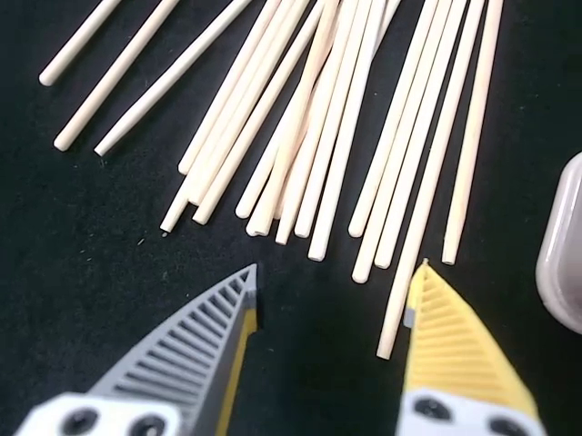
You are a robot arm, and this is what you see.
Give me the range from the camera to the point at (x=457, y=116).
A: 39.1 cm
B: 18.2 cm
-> B
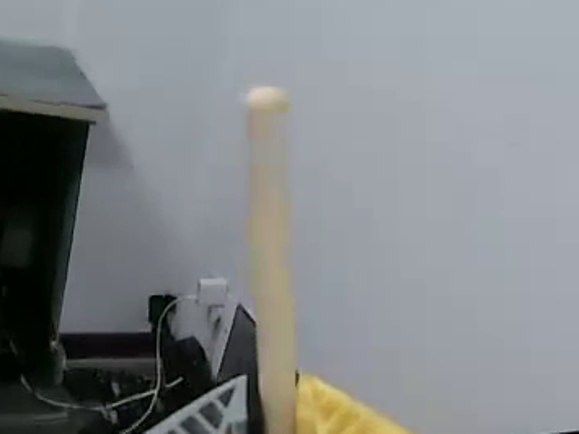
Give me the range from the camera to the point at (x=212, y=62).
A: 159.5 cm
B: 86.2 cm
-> A
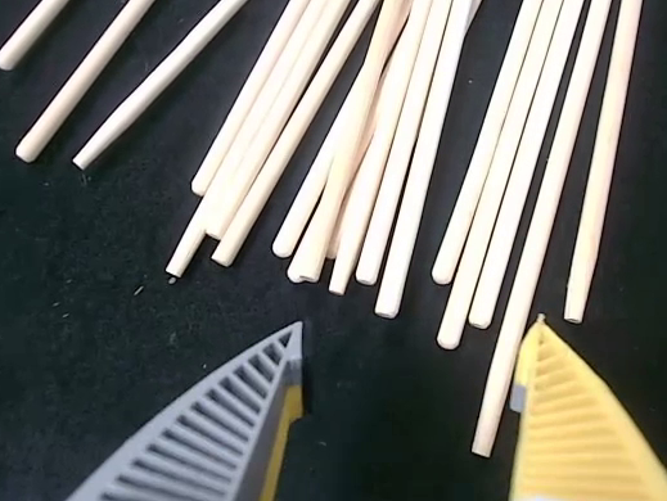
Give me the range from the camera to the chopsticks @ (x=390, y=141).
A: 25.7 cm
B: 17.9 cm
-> B
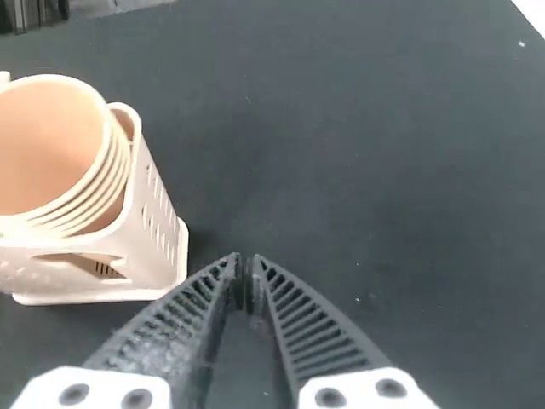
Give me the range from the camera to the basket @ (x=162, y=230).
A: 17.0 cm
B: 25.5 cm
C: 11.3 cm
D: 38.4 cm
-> B
